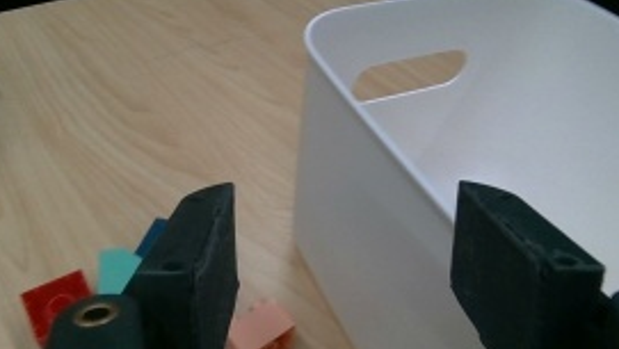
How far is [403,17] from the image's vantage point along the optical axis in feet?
0.866

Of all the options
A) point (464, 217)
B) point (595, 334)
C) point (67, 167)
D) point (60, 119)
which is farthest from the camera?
point (60, 119)

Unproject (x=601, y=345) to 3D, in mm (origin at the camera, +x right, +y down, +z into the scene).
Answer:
(40, 24, 68)

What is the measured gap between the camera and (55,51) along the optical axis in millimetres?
451

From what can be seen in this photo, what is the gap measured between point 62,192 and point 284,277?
0.533 ft

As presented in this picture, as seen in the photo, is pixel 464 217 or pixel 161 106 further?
pixel 161 106

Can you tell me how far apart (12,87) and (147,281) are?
414 millimetres

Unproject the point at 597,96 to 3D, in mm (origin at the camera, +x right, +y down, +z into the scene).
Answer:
(166, -45, 287)

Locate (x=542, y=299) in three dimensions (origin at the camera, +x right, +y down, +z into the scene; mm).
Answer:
(33, 18, 71)

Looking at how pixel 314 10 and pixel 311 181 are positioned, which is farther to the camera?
pixel 314 10

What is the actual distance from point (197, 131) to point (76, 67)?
139mm

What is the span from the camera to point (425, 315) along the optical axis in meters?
0.181

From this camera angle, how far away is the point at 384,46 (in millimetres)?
271

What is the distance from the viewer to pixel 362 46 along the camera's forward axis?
0.262 m

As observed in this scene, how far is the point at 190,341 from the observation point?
0.233 ft

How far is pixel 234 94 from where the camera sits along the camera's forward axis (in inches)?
16.98

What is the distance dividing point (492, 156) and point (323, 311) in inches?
6.57

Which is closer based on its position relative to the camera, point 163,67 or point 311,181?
point 311,181

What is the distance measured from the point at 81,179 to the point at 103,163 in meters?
0.020

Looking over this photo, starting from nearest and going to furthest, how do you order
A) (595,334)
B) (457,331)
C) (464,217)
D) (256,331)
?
1. (595,334)
2. (464,217)
3. (457,331)
4. (256,331)

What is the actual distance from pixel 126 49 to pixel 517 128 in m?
0.349

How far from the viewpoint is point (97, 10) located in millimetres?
509

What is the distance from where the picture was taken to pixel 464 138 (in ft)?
1.154
